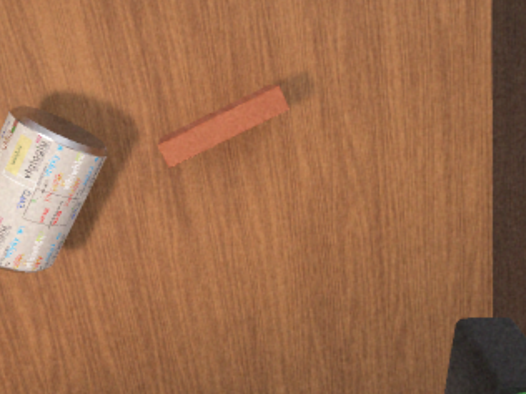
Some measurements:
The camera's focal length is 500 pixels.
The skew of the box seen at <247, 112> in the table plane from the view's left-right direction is 25°.
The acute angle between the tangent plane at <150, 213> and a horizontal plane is 0°.
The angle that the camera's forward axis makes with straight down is 16°.
